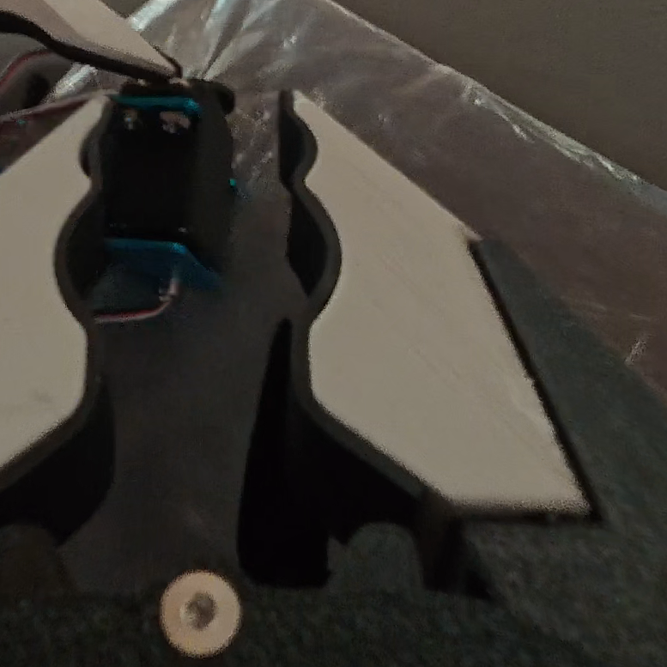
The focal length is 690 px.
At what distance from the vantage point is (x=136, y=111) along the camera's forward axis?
14.3 cm

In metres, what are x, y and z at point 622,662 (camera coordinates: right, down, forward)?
(0.020, 0.023, 0.064)

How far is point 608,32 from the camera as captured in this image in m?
0.191

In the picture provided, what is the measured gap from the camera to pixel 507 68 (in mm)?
193

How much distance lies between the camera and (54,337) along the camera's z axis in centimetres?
7.7

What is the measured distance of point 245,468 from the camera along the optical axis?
183 mm

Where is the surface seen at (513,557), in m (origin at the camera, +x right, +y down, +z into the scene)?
(0.014, 0.017, 0.068)

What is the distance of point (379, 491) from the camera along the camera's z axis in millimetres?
73

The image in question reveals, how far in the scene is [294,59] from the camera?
203mm

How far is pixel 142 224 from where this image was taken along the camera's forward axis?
0.146 metres

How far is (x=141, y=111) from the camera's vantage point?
0.470 feet
